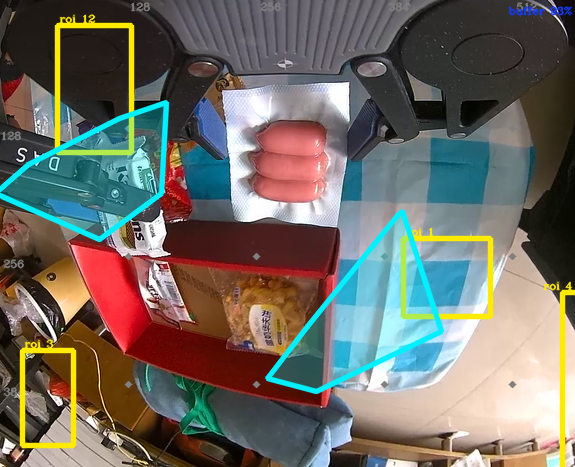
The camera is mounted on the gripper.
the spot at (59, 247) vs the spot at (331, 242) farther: the spot at (59, 247)
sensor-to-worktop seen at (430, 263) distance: 23.3 cm
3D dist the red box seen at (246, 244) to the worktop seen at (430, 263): 16.1 cm
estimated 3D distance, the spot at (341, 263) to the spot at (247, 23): 22.6 cm
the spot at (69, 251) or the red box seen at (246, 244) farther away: the spot at (69, 251)
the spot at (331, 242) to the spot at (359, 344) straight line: 14.8 cm
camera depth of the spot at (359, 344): 29.4 cm
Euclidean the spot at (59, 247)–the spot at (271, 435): 106.8 cm
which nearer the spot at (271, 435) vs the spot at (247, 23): the spot at (247, 23)
